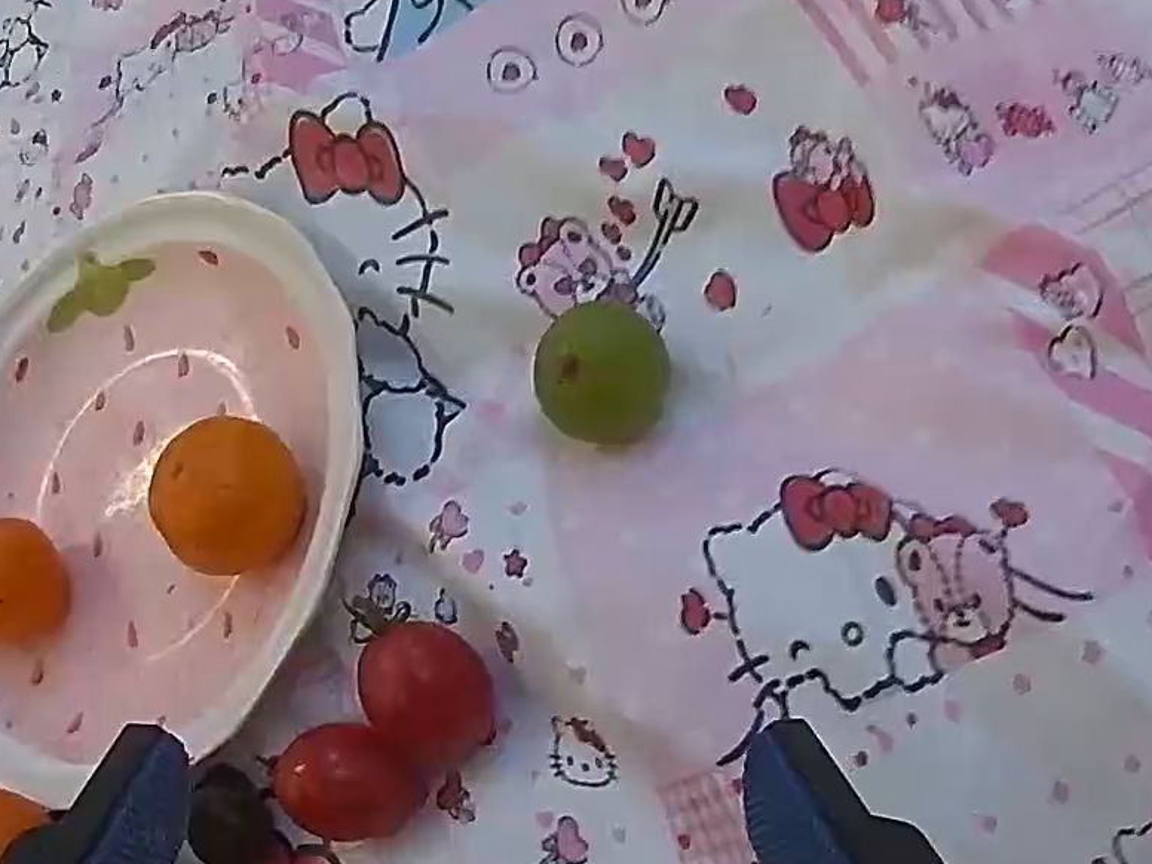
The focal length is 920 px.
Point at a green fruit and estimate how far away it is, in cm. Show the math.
Pixel: (604, 364)
Edges: (585, 441), (618, 302)
Size in the image = √((618 − 585)² + (441 − 302)²) = 143 px
True size ≈ 3.3 cm
Depth = focal length × true size ÷ size in the image = 920 × 3.3 ÷ 143 = 21.2 cm
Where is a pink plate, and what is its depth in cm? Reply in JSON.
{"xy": [184, 311], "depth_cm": 29.5}
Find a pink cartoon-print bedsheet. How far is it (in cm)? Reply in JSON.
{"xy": [1108, 82], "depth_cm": 16.2}
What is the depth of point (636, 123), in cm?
22.5
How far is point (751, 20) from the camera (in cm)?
21.1
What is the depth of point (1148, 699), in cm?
13.2
